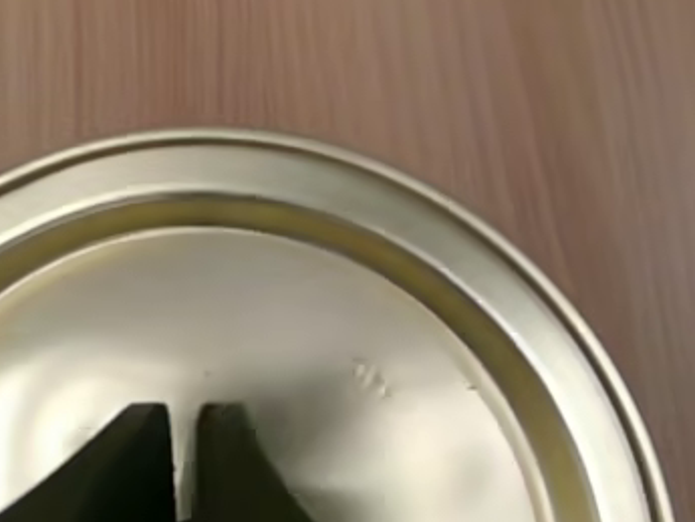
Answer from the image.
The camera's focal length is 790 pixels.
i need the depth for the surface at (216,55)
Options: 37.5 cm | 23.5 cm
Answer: 23.5 cm
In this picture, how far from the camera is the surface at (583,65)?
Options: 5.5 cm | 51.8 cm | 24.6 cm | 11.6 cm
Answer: 24.6 cm
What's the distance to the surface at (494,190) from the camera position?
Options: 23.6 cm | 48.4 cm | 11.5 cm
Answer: 23.6 cm
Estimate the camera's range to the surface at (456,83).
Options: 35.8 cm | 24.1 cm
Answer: 24.1 cm
